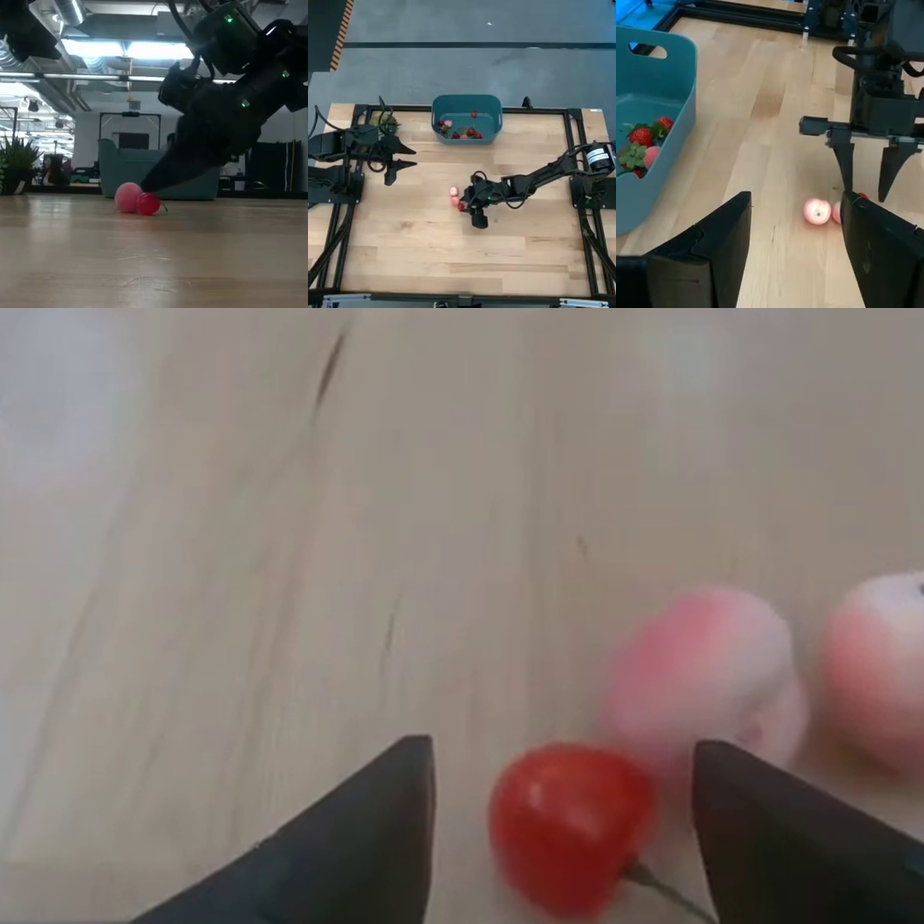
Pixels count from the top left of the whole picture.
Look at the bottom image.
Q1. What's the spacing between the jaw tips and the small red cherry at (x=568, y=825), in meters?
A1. 0.007

